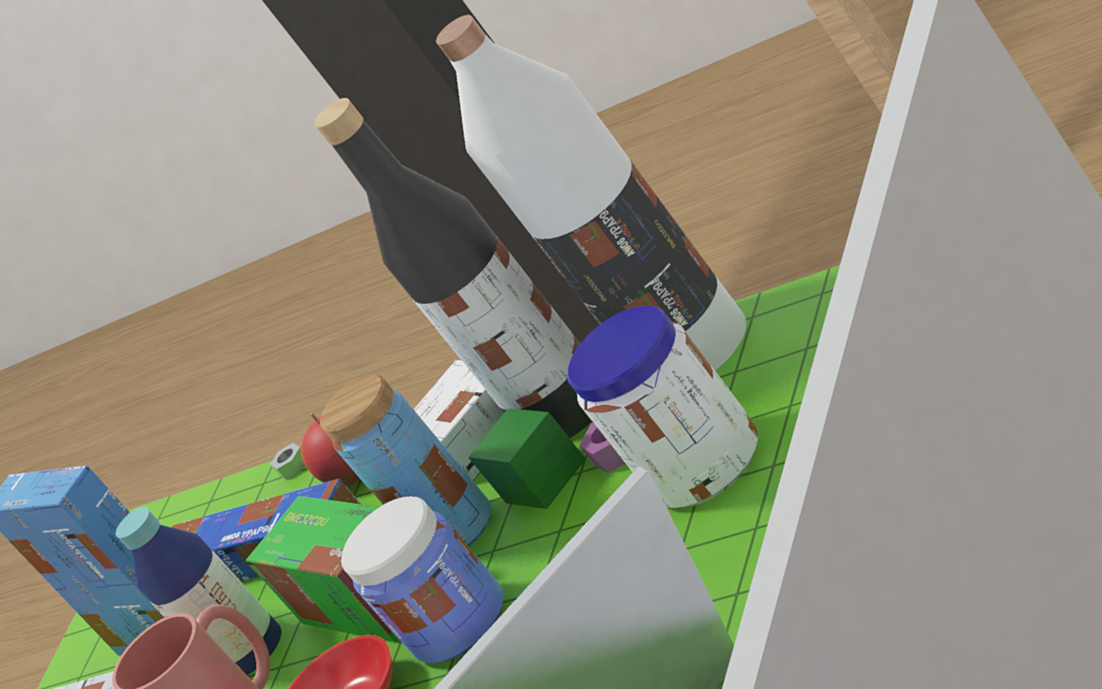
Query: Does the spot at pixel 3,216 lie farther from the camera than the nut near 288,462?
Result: yes
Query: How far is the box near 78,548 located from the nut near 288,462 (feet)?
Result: 0.7 feet
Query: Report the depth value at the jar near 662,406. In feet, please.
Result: 6.2 feet
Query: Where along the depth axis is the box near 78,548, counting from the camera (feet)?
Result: 7.0 feet
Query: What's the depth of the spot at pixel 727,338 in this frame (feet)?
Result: 6.7 feet
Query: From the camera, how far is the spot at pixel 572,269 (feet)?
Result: 6.6 feet
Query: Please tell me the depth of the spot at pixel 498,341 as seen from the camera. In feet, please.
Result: 6.7 feet
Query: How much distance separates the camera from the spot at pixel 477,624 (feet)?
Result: 6.4 feet
